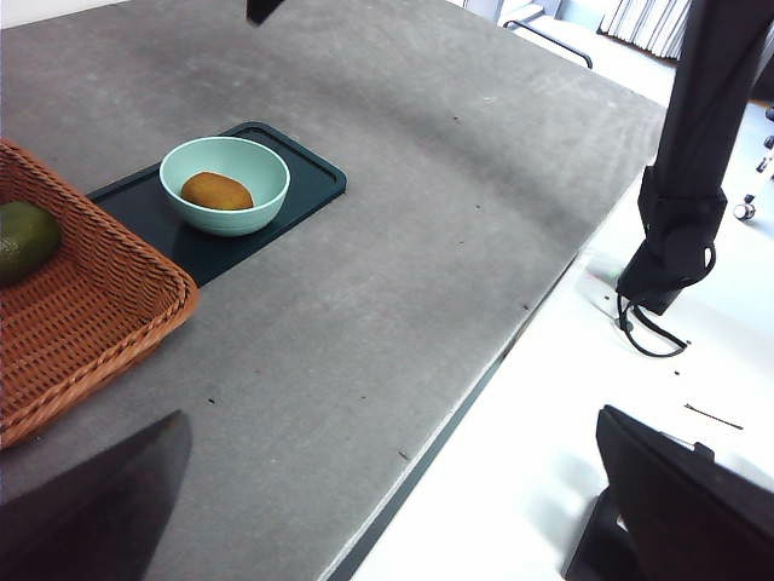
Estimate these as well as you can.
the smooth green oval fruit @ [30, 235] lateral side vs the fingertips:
left
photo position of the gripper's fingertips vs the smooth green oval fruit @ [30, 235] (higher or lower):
lower
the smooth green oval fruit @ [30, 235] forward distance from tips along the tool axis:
0.329m
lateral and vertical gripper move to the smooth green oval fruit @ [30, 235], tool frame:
0.296m left; 0.043m down
